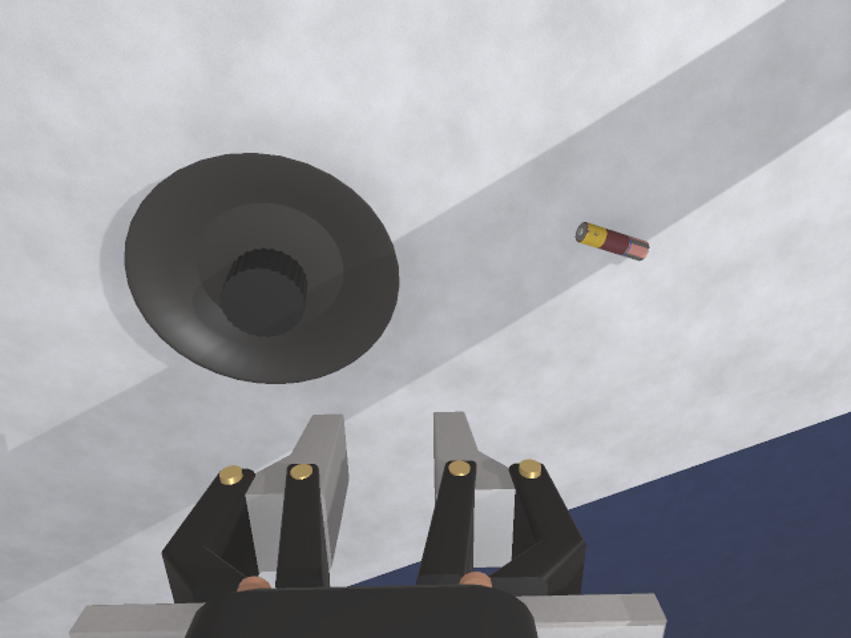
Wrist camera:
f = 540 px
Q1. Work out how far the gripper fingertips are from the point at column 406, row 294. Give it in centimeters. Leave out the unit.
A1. 24.4

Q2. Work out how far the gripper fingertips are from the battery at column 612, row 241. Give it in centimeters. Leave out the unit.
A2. 26.9

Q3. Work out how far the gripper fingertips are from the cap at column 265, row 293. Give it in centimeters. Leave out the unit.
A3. 21.7

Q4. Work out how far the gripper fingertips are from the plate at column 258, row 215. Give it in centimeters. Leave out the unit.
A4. 23.4

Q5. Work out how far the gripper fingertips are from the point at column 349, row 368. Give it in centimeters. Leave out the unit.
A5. 27.6

